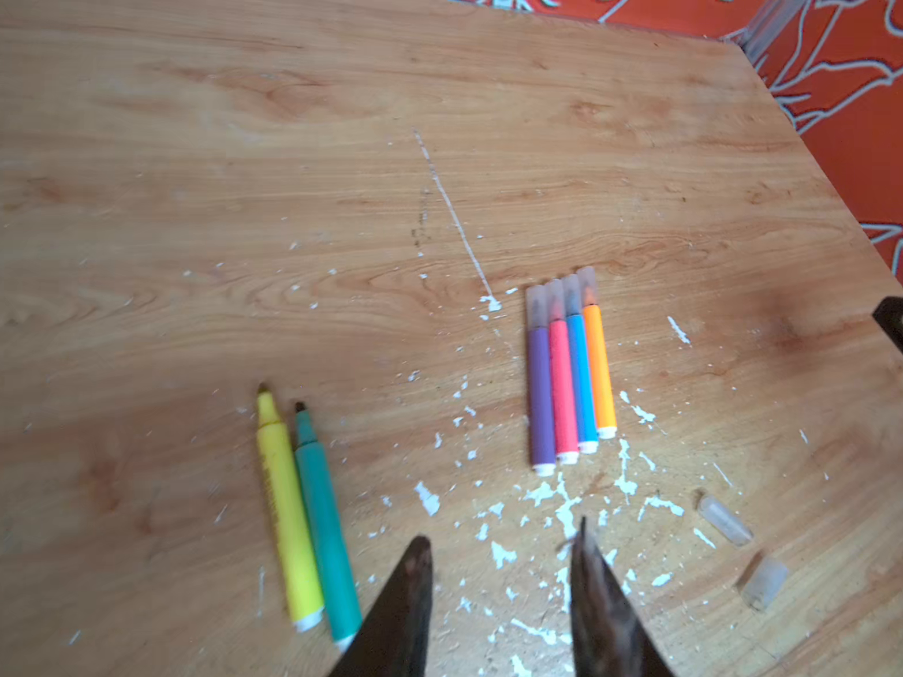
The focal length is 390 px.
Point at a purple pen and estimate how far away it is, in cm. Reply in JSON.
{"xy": [544, 463], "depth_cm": 25.3}
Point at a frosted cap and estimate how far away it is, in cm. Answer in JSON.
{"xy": [536, 294], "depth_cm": 30.0}
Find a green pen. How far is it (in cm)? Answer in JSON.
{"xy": [332, 556], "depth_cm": 20.4}
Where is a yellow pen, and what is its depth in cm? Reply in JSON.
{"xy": [278, 463], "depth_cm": 21.3}
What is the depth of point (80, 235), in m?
0.241
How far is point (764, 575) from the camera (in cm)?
27.2
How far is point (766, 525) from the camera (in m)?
0.299
